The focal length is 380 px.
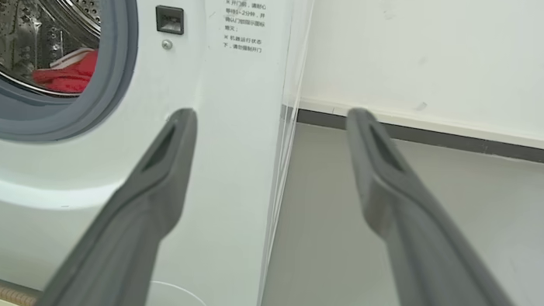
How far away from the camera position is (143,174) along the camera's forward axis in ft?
0.289

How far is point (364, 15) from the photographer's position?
32.82 inches

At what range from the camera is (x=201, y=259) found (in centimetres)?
46.0

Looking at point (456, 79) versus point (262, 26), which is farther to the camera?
point (456, 79)

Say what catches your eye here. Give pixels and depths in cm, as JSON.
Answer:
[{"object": "clothes", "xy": [68, 73], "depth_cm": 53.6}, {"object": "dark skirting", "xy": [438, 137], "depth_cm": 97.9}]

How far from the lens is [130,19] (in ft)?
1.004

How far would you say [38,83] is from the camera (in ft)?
1.653

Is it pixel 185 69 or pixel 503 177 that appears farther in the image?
pixel 503 177

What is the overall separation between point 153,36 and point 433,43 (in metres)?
0.717

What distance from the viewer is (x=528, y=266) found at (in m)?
0.746

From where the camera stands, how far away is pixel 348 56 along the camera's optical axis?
35.45 inches

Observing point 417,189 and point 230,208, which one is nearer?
point 417,189

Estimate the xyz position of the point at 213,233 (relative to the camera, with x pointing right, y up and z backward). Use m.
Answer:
(-0.064, -0.084, -0.426)

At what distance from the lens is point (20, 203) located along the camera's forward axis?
459 millimetres

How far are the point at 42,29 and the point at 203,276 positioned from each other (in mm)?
547

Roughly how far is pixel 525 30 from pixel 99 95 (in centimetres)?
84.9

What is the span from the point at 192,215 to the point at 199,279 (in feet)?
0.377

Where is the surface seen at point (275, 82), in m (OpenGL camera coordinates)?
(0.003, 0.055, -0.297)
